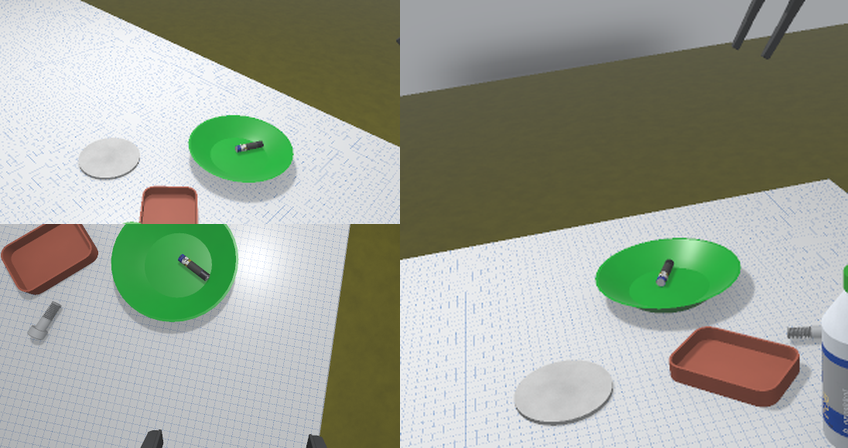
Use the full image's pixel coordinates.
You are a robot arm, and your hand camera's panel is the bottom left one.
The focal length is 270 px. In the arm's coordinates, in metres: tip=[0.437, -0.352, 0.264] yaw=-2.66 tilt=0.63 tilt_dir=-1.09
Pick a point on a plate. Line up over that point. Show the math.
Plate: pixel (160, 268)
Where the gripper would land if lowered straight down: (234, 386)
Gap right in the picture ~ -0.098 m
Gap up in the picture ~ 0.146 m
Picture right, in the arm's axes = (cos(yaw), sin(yaw)) = (cos(-2.66), sin(-2.66)) = (-0.886, -0.463)
Picture up, in the arm's axes = (-sin(yaw), cos(yaw)) = (0.463, -0.886)
Move = gap right * picture right + gap up * picture up = -0.098 * (-0.886, -0.463) + 0.146 * (0.463, -0.886) = (0.154, -0.084) m
Target = tip + move = (0.437, -0.352) + (0.154, -0.084) = (0.591, -0.436) m
Length of the move = sqrt(0.154**2 + (-0.084)**2) = 0.175 m
Already lined up (within 0.02 m)? 0.175 >= 0.02, so no
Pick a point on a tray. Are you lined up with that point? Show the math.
Tray: pixel (49, 254)
Where the gripper would land if lowered straight down: (234, 386)
Gap right in the picture ~ -0.245 m
Gap up in the picture ~ 0.162 m
Picture right, in the arm's axes = (cos(yaw), sin(yaw)) = (cos(-2.66), sin(-2.66)) = (-0.886, -0.463)
Picture up, in the arm's axes = (-sin(yaw), cos(yaw)) = (0.463, -0.886)
Move = gap right * picture right + gap up * picture up = -0.245 * (-0.886, -0.463) + 0.162 * (0.463, -0.886) = (0.292, -0.030) m
Target = tip + move = (0.437, -0.352) + (0.292, -0.030) = (0.729, -0.382) m
Length of the move = sqrt(0.292**2 + (-0.030)**2) = 0.294 m
Lined up (within 0.02 m)? 0.294 >= 0.02, so no
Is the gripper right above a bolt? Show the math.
Bolt: pixel (44, 322)
Where the gripper would land if lowered straight down: (234, 386)
Gap right in the picture ~ -0.231 m
Gap up in the picture ~ 0.071 m
Picture right, in the arm's axes = (cos(yaw), sin(yaw)) = (cos(-2.66), sin(-2.66)) = (-0.886, -0.463)
Picture up, in the arm's axes = (-sin(yaw), cos(yaw)) = (0.463, -0.886)
Move = gap right * picture right + gap up * picture up = -0.231 * (-0.886, -0.463) + 0.071 * (0.463, -0.886) = (0.238, 0.044) m
Target = tip + move = (0.437, -0.352) + (0.238, 0.044) = (0.675, -0.308) m
Length of the move = sqrt(0.238**2 + 0.044**2) = 0.242 m
Lined up (within 0.02 m)? 0.242 >= 0.02, so no
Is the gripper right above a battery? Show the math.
Battery: pixel (193, 267)
Where the gripper would land if lowered straight down: (234, 386)
Gap right in the picture ~ -0.054 m
Gap up in the picture ~ 0.145 m
Picture right, in the arm's axes = (cos(yaw), sin(yaw)) = (cos(-2.66), sin(-2.66)) = (-0.886, -0.463)
Picture up, in the arm's axes = (-sin(yaw), cos(yaw)) = (0.463, -0.886)
Move = gap right * picture right + gap up * picture up = -0.054 * (-0.886, -0.463) + 0.145 * (0.463, -0.886) = (0.115, -0.103) m
Target = tip + move = (0.437, -0.352) + (0.115, -0.103) = (0.552, -0.455) m
Length of the move = sqrt(0.115**2 + (-0.103)**2) = 0.154 m
Lined up (within 0.02 m)? 0.154 >= 0.02, so no
